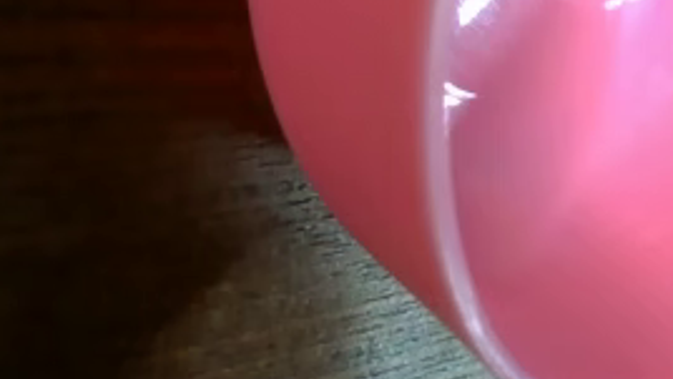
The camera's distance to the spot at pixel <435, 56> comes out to 4.0cm.
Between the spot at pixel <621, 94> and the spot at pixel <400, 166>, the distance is 5.4cm.
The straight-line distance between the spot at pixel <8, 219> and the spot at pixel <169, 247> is 1.4cm.
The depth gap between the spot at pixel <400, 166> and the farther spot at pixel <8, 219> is 2.2cm.
